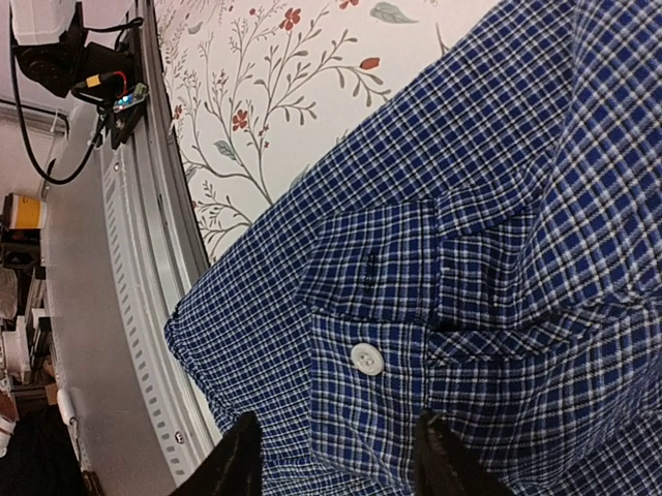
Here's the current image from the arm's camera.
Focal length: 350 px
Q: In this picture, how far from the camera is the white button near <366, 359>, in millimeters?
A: About 113 millimeters from the camera.
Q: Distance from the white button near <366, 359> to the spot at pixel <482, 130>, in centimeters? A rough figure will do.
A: About 10 centimeters apart.
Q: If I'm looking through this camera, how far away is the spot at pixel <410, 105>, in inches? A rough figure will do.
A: Roughly 5 inches.
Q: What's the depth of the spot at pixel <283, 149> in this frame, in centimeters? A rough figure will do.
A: I'd say 19 centimeters.
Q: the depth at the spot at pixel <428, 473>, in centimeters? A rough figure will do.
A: The spot at pixel <428, 473> sits about 8 centimeters away.
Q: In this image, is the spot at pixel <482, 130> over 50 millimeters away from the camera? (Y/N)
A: Y
